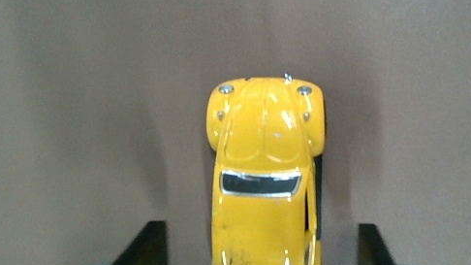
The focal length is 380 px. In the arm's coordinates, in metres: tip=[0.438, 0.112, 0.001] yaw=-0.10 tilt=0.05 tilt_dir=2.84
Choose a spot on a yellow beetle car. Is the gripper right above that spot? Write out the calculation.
Yellow beetle car: at (266, 203)
Going straight down, the gripper lands at: (265, 235)
Gap right in the image ≈ 0.003 m
Gap up in the image ≈ 0.026 m
Image right, in the arm's axes = (cos(yaw), sin(yaw)) = (cos(-0.10), sin(-0.10)) = (0.995, -0.100)
Image up, in the arm's axes = (-sin(yaw), cos(yaw)) = (0.100, 0.995)
Move = gap right × image right + gap up × image up = 0.003 × (0.995, -0.100) + 0.026 × (0.100, 0.995) = (0.006, 0.026) m
Goal = tip + move = (0.438, 0.112) + (0.006, 0.026) = (0.444, 0.138) m
Distance to move = √(0.006² + 0.026²) = 0.027 m
Lined up (within 0.02 m)? 0.027 ≥ 0.02, so no
